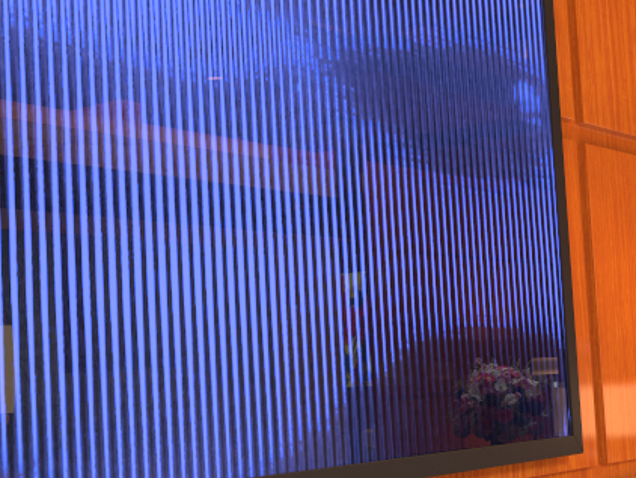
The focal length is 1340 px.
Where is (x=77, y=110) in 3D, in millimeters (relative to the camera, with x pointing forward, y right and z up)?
(1822, -330, 176)

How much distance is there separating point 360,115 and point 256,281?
430 millimetres

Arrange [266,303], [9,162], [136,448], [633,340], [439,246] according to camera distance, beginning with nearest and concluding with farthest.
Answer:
[9,162] → [136,448] → [266,303] → [439,246] → [633,340]

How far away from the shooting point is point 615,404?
3164mm

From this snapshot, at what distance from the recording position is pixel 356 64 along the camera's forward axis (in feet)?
7.76

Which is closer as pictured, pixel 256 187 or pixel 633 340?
pixel 256 187

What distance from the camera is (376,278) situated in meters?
2.35

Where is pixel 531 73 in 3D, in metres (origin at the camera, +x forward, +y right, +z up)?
(2.89, 0.46, 0.36)

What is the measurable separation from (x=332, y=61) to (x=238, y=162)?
0.33 meters

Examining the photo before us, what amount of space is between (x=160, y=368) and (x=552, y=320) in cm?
119

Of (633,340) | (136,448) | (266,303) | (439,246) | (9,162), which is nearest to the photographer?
(9,162)

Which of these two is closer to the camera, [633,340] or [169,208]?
[169,208]

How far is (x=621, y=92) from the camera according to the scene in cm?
337

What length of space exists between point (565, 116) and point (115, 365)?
5.26 ft

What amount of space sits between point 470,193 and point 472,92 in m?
0.21

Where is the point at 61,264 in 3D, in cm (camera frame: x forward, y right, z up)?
(177, -34, -3)

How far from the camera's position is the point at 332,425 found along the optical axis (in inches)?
86.8

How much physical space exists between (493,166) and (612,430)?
801mm

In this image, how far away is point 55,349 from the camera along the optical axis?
5.73ft

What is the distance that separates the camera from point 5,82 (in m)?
1.73

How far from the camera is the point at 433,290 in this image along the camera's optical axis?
249 cm

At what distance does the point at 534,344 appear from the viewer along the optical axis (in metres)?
2.77

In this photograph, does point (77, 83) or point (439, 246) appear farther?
point (439, 246)
